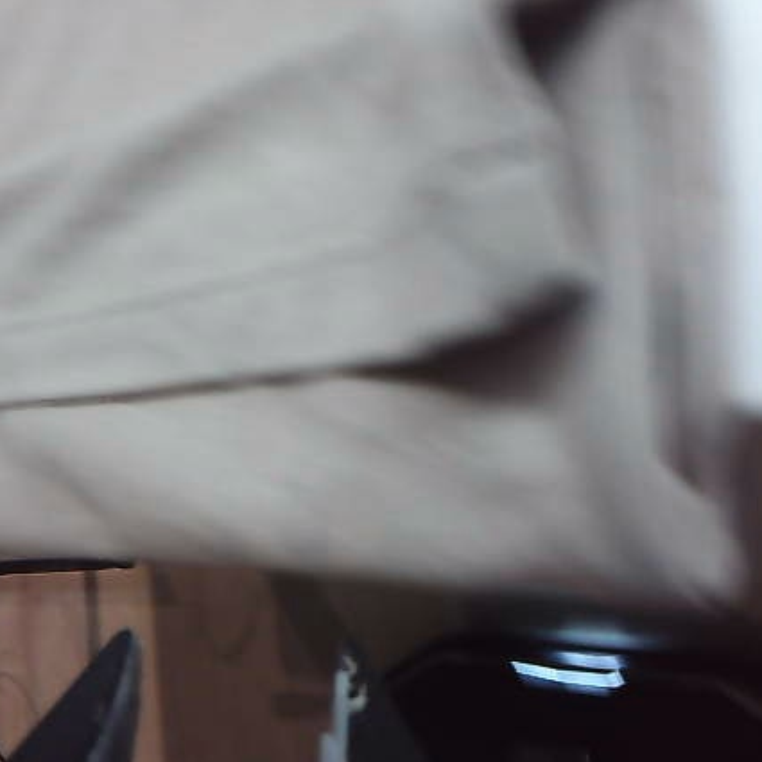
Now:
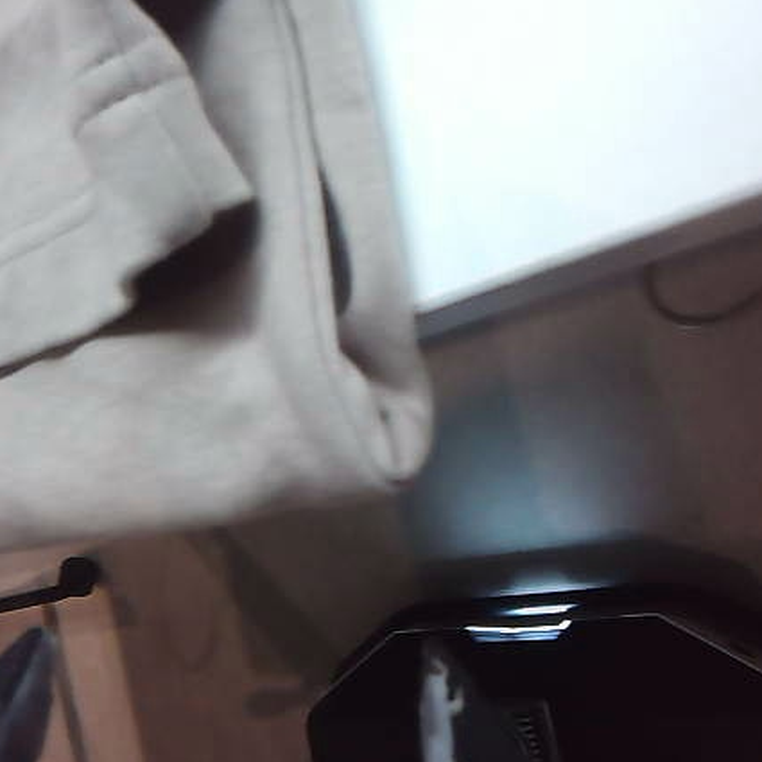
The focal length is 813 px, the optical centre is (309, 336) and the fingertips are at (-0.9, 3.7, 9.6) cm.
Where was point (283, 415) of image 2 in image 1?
[572, 501]
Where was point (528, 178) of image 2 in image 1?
out of view
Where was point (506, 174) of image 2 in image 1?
out of view
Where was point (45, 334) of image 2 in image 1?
[281, 361]
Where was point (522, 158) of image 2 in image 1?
out of view
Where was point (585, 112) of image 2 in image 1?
out of view
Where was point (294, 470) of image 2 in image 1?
[573, 558]
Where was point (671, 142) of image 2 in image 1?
out of view
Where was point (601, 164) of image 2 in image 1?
out of view
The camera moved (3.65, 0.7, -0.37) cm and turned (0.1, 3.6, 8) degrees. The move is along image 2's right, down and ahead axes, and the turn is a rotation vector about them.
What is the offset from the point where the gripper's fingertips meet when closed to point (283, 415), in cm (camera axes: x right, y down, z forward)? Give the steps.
In image 1: (572, 501)
Lens distortion: small
Without the rotation = (572, 501) rotated by (-0.1, -3.6, -8) degrees = (537, 465)
Shift in x = 537 − 283 = 254 px
Pixels from centre = 537 − 309 = 228 px
Depth = (focal length × move right − pixels from centre × move ahead) / shift = (813 × 3.65 − 228 × (-0.37)) / 254 = (2967.45 − (-84.36)) / 254 = 3051.81 / 254 = 12.0 cm
Right of the camera = (x − centre x) × depth / focal length = (283 − 309) × 12.0 / 813 = -0.4 cm
Down from the camera = (y − centre y) × depth / focal length = (415 − 336) × 12.0 / 813 = 1.2 cm
From the fingertips = (right, down, depth) − fingertips = (-0.4, 1.2, 12.0) − (-0.9, 3.7, 9.6) = (0.5, -2.5, 2.4) cm
Between the fingers? no
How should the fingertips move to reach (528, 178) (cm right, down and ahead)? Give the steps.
In image 1: out of view, so can't triangulate
Depth ≈ 11.1 cm
Right of the camera = (x − centre x) × depth / focal length = (528 − 309) × 11.1 / 813 = 3.0 cm
Down from the camera = (y − centre y) × depth / focal length = (178 − 336) × 11.1 / 813 = -2.2 cm
From the fingertips = (right, down, depth) − fingertips = (3.0, -2.2, 11.1) − (-0.9, 3.7, 9.6) = (3.9, -5.9, 1.5) cm
Between the fingers? no
